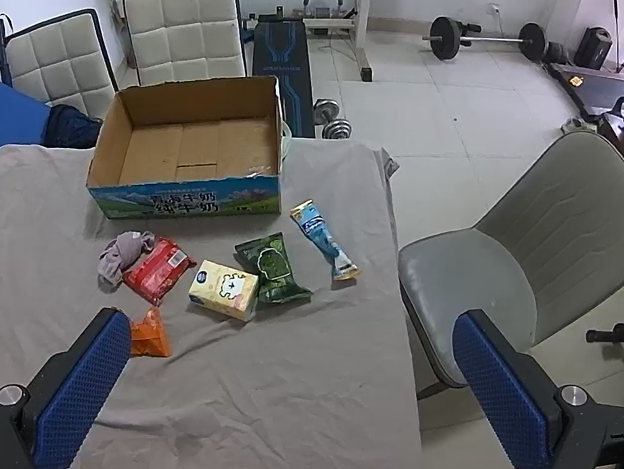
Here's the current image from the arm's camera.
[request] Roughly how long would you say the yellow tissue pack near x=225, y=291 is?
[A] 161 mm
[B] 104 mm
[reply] [B] 104 mm
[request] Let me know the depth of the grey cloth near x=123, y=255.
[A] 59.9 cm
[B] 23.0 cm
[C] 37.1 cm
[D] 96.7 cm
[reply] [A] 59.9 cm
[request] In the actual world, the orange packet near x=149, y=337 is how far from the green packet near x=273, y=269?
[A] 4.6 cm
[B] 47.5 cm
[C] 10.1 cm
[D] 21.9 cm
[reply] [D] 21.9 cm
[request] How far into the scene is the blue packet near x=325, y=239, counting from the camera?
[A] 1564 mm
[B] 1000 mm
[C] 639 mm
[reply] [C] 639 mm
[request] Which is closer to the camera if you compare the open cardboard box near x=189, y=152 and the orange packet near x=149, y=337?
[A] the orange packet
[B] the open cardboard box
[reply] [A] the orange packet
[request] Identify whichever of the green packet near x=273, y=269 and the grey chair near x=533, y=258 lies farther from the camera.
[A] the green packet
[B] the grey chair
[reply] [B] the grey chair
